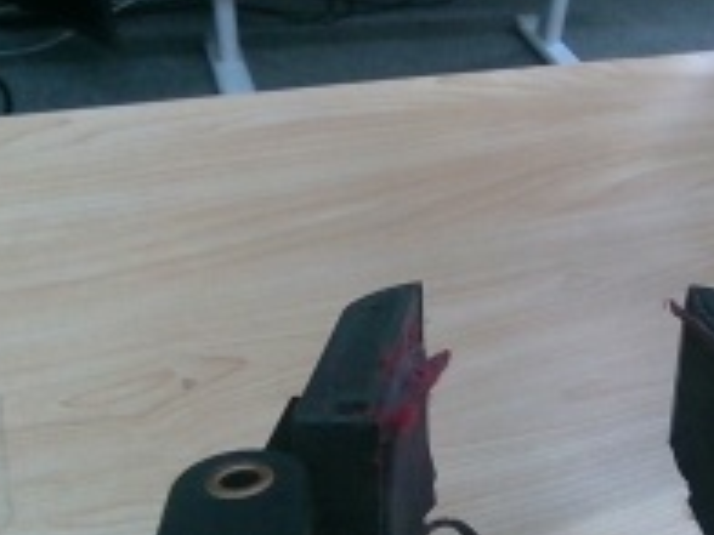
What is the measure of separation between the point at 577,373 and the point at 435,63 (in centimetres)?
158.5

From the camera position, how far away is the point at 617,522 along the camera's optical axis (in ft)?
0.80

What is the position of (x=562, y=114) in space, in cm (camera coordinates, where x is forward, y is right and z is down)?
(45.1, 11.9, -8.8)

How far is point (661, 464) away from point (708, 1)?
2.28 m

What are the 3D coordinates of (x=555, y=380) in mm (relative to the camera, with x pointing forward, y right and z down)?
(292, 76, 43)

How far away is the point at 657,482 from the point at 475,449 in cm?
6.4

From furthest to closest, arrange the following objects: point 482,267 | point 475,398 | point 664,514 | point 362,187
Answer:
point 362,187, point 482,267, point 475,398, point 664,514

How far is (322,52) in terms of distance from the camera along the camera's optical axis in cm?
181.1

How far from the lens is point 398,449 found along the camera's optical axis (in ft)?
0.26

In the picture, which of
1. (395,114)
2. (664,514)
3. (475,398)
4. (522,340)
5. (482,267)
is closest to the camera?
(664,514)

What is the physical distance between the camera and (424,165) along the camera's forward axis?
40.3 centimetres

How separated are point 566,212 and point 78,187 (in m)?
0.22

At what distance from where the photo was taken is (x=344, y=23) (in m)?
1.94

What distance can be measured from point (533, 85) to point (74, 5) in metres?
1.28

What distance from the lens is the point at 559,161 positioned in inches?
16.24

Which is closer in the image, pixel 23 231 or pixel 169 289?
pixel 169 289

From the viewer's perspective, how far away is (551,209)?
1.245 feet

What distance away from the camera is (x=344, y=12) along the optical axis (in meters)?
1.98

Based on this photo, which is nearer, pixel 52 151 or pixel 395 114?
pixel 52 151

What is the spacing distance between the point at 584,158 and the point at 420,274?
136mm

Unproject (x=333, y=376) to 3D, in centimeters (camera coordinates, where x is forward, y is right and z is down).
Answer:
(8.4, -0.2, 1.1)

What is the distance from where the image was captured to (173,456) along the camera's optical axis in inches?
10.48

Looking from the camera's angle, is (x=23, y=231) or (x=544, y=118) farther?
(x=544, y=118)
